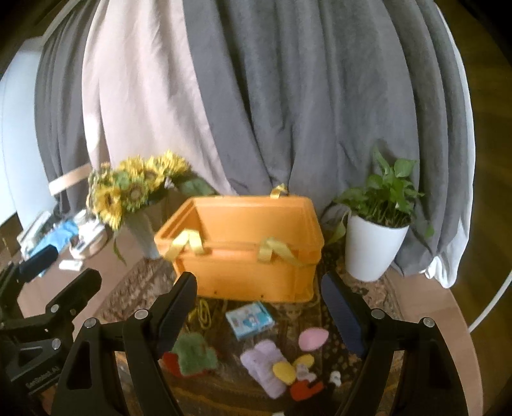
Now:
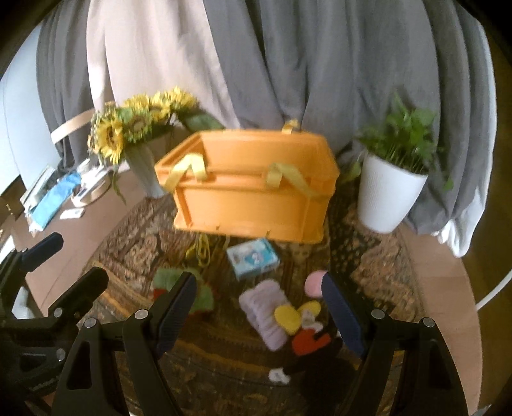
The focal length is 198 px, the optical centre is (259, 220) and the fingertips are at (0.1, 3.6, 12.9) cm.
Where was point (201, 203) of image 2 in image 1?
[199, 272]
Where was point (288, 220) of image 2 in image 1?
[279, 284]
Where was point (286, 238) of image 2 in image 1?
[279, 300]
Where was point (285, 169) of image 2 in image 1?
[275, 245]
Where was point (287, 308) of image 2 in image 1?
[283, 364]
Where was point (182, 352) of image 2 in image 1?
[193, 403]
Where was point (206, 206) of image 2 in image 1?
[204, 275]
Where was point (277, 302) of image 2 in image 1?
[274, 359]
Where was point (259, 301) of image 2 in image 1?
[258, 359]
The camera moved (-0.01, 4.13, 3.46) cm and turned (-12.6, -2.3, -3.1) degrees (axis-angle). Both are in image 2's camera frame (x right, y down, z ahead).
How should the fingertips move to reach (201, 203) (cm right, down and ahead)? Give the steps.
Match in image 1: (199, 272)
Lens distortion: too large to triangulate
Depth by eye ≈ 33.5 cm
Right of the camera ≈ -10.2 cm
Down from the camera ≈ -3.0 cm
Offset = (right, down, depth) − fingertips = (-10.2, -3.0, 33.5) − (0.1, 3.6, 12.9) = (-10.3, -6.6, 20.6) cm
If I closed now, would that point be between the fingertips? no
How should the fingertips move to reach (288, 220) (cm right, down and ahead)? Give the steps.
Match in image 1: (279, 284)
Lens distortion: too large to triangulate
Depth by eye ≈ 33.0 cm
Right of the camera = (x − centre x) × depth / focal length = (288 − 259) × 33.0 / 198 = 4.8 cm
Down from the camera = (y − centre y) × depth / focal length = (220 − 220) × 33.0 / 198 = 0.0 cm
Offset = (right, down, depth) − fingertips = (4.8, 0.0, 33.0) − (0.1, 3.6, 12.9) = (4.7, -3.6, 20.1) cm
If I closed now, would that point be between the fingertips? no
